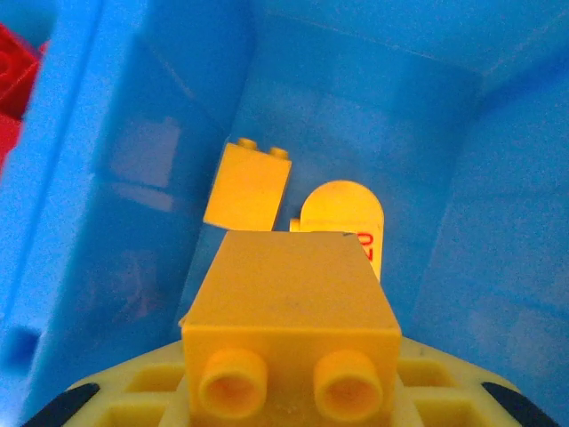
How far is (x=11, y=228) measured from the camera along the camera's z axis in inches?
3.31

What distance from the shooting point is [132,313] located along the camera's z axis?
0.13m

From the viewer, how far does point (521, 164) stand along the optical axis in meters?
0.14

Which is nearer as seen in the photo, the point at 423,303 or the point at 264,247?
the point at 264,247

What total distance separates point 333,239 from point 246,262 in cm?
2.3

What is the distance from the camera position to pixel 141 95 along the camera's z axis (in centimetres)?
9.6

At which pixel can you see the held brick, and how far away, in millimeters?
[289,302], 59 millimeters

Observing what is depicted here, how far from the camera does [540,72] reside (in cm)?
13.7

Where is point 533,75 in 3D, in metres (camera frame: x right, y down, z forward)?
(0.103, -0.057, 0.142)

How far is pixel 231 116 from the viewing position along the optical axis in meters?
0.19

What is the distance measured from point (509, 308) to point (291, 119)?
0.442 feet

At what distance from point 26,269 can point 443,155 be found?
0.624ft

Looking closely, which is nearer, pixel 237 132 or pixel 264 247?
pixel 264 247

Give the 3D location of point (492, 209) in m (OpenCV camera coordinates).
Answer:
(0.088, -0.002, 0.148)

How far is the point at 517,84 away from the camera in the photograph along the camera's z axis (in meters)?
0.15

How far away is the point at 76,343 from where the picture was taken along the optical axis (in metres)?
0.10

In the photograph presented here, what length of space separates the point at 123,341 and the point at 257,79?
5.73 inches

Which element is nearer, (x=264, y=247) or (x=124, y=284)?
(x=264, y=247)
